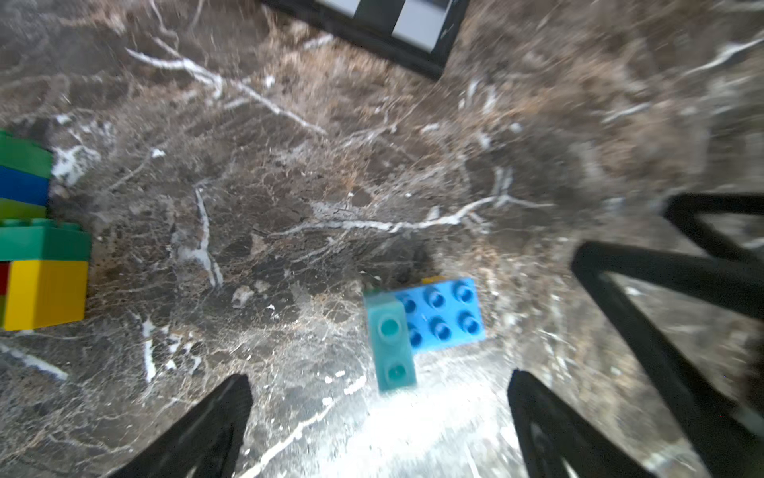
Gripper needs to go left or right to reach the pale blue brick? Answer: right
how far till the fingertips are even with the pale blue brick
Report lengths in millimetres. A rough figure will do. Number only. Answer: 50
